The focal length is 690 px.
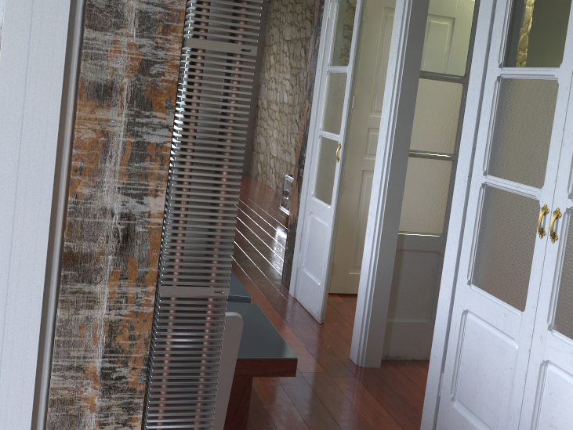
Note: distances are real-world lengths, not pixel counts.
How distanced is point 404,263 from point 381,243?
0.27 metres

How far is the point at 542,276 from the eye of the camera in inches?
96.0

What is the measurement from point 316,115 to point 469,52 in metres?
1.25

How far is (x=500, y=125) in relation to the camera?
2722mm

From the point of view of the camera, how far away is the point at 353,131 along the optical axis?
488cm

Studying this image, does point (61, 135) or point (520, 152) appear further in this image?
point (520, 152)

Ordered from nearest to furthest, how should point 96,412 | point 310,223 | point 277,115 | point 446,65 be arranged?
point 96,412
point 446,65
point 310,223
point 277,115

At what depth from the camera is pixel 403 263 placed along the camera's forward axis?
3.91 m

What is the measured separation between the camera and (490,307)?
8.94 feet

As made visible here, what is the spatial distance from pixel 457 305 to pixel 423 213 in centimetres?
101

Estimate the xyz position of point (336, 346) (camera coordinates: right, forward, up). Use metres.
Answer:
(0.29, 4.09, -0.75)

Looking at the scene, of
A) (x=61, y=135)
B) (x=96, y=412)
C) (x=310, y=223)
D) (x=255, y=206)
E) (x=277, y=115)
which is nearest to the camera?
(x=61, y=135)

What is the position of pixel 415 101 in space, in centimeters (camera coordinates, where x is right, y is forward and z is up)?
(68, 361, 59)

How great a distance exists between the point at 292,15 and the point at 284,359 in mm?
8049

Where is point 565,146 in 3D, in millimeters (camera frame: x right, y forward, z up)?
(940, 2345, 231)

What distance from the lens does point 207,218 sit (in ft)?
3.70

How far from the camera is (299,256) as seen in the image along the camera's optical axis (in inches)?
191

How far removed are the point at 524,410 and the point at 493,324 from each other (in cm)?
32

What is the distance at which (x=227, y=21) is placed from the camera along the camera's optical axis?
3.68 ft

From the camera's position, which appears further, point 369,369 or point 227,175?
point 369,369

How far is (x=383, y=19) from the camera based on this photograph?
15.7 ft

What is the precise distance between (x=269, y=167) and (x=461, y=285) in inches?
288

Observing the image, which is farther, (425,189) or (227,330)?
(425,189)
